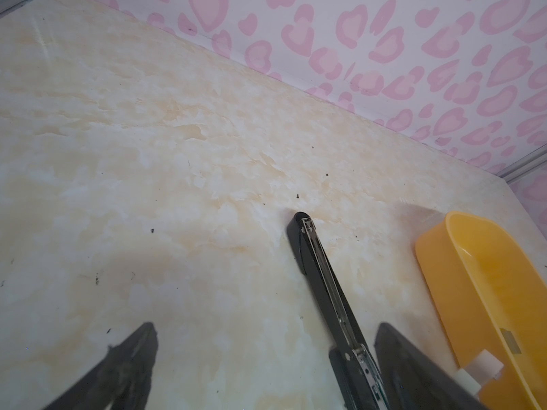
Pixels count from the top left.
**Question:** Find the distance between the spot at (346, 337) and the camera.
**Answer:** I'd say 0.224 m.

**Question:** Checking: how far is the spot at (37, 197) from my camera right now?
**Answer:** The camera is 0.199 m from the spot at (37, 197).

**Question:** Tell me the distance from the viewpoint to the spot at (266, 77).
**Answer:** 0.467 m from the camera.

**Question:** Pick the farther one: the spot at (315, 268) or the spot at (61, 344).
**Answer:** The spot at (315, 268) is further.

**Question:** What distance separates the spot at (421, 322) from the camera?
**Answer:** It's about 0.304 m away.

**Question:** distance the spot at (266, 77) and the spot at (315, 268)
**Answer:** 0.381 m

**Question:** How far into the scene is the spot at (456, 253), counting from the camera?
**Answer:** 0.301 m, roughly.

